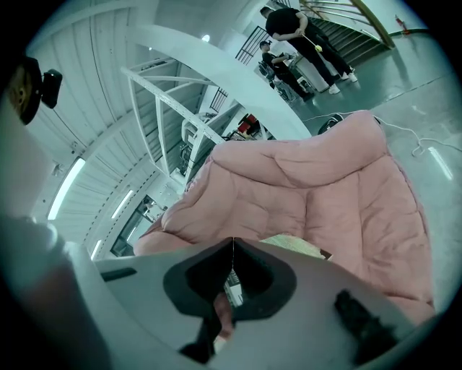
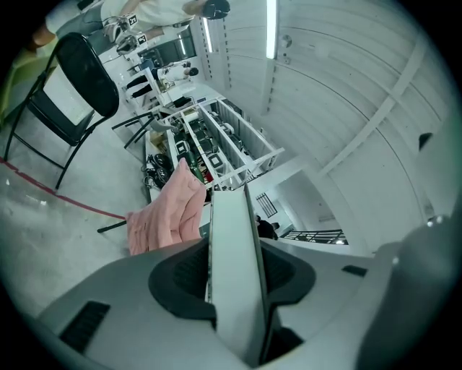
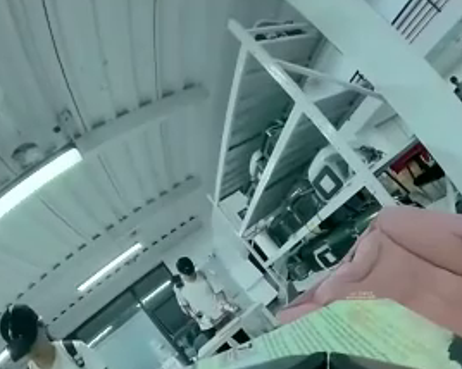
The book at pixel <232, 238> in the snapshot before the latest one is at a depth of 8.2 centimeters.
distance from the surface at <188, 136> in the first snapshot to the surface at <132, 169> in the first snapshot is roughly 357.7 centimeters
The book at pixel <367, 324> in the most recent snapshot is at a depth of 19.9 centimeters.
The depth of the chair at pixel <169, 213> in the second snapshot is 52.6 centimeters.
